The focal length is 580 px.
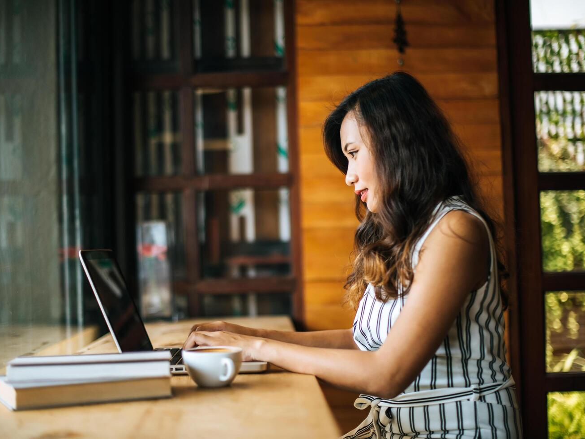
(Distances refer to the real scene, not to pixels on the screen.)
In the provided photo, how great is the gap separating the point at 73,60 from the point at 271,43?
2.69ft

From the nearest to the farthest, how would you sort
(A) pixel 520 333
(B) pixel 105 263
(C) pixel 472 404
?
(C) pixel 472 404, (B) pixel 105 263, (A) pixel 520 333

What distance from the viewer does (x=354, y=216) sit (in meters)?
2.29

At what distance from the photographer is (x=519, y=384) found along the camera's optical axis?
230cm

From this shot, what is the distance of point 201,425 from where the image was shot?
2.65ft

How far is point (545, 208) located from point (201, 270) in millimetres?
1435

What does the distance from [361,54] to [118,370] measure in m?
1.76

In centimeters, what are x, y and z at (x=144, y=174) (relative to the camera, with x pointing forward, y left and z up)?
(243, 62, 19)

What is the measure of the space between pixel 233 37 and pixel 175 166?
0.60 meters

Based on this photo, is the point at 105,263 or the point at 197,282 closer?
the point at 105,263

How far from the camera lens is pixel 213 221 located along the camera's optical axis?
2.44m

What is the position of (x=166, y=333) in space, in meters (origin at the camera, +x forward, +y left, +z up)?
(1.88, 0.41, -0.37)

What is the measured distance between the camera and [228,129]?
8.07 ft

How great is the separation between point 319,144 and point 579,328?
4.30 ft

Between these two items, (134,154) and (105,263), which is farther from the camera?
(134,154)

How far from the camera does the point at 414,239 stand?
1174 millimetres

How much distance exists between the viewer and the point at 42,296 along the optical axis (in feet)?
5.51

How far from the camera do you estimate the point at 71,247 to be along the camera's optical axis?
1.93 meters

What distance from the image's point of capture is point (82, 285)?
6.42ft

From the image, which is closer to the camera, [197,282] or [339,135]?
[339,135]

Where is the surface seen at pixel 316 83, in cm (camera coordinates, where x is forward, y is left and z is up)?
(232, -9, 54)

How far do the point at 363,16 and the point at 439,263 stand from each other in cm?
155

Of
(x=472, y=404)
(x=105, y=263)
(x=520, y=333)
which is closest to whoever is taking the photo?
(x=472, y=404)
